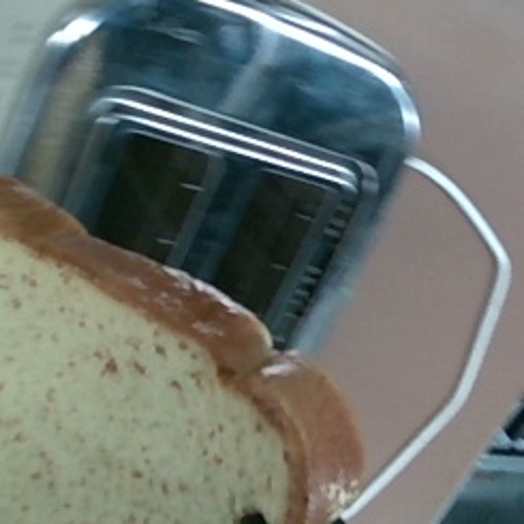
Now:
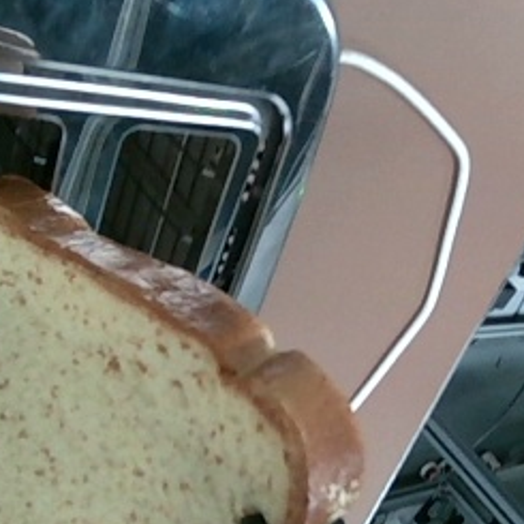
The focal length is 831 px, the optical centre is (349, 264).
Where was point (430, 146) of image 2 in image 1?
[475, 250]
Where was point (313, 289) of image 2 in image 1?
[356, 364]
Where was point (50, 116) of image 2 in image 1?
[209, 151]
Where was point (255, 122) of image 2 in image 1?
[345, 179]
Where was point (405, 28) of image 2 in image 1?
[463, 146]
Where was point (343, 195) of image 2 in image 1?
[393, 282]
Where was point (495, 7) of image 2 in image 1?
out of view
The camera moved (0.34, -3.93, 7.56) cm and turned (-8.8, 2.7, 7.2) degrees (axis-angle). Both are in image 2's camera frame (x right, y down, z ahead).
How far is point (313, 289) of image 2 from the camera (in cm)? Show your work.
Same point in image 1: (356, 364)
Lens distortion: small
Corrected for the turn = (356, 364) rotated by (8.8, -2.7, -7.2) degrees = (321, 237)
Parallax in y = 237 − 289 = -52 px
Pixels from centre = 237 − 264 = -27 px
Depth = (focal length × move down − pixels from centre × move ahead) ÷ parallax = (831 × (-3.93) − (-27) × 7.56) ÷ (-52) = (-3265.83 − (-204.12)) ÷ (-52) = -3061.71 ÷ (-52) = 58.9 cm
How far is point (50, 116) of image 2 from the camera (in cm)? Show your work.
Same point in image 1: (209, 151)
Lens distortion: small
Corrected for the turn = (209, 151) rotated by (8.8, -2.7, -7.2) degrees = (141, 38)
Parallax in x = 141 − 50 = 91 px
Pixels from centre = 141 − 349 = -208 px
Depth = (focal length × move right − pixels from centre × move ahead) ÷ parallax = (831 × 0.34 − (-208) × 7.56) ÷ 91 = (282.54 − (-1572.48)) ÷ 91 = 1855.02 ÷ 91 = 20.4 cm
